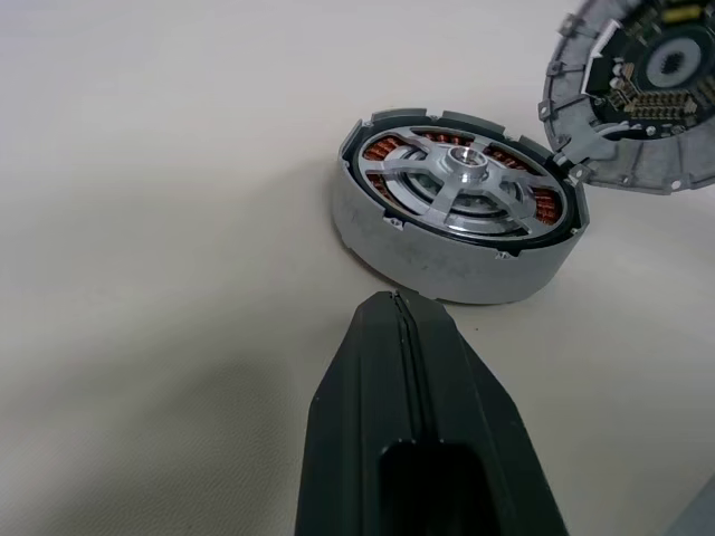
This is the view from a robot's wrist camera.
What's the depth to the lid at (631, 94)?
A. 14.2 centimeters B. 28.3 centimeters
A
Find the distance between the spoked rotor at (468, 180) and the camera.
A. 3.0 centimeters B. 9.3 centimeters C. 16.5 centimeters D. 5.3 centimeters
C
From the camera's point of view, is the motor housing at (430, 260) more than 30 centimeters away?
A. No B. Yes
A
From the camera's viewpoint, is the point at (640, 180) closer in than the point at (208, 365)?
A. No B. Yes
A
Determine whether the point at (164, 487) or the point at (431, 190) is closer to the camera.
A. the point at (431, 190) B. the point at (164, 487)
B
